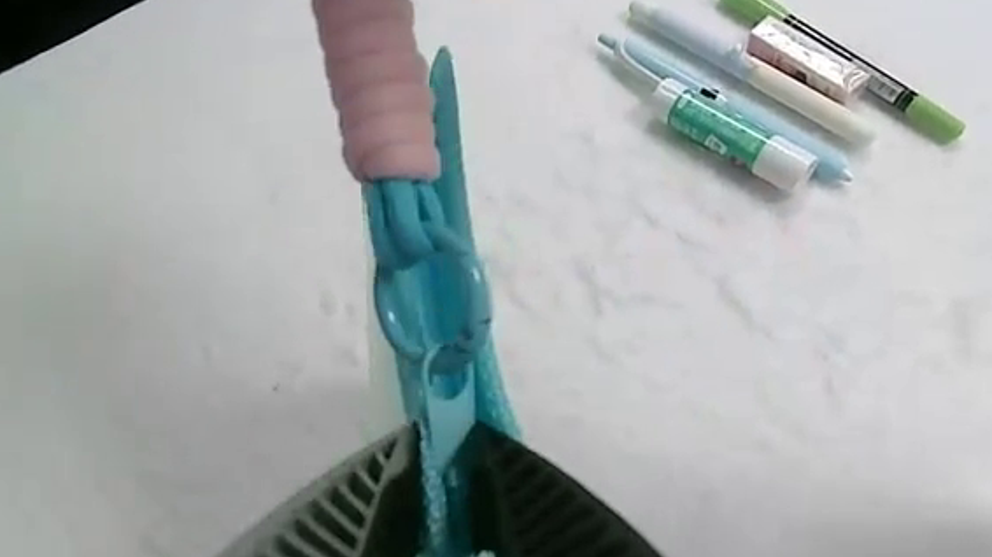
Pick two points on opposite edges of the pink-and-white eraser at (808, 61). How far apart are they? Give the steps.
Real size ≈ 4.8 cm
Endpoints: (753, 30), (858, 90)
Apparent size = √((858 − 753)² + (90 − 30)²) = 121 px
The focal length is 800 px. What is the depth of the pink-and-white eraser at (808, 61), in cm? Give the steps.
Depth = focal length × real size ÷ apparent size = 800 × 4.8 ÷ 121 = 31.7 cm
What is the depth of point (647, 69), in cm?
33.4
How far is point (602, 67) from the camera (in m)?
0.338
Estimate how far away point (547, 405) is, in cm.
29.9
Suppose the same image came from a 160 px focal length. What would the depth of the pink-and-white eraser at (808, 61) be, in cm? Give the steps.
Depth = focal length × real size ÷ apparent size = 160 × 4.8 ÷ 121 = 6.3 cm
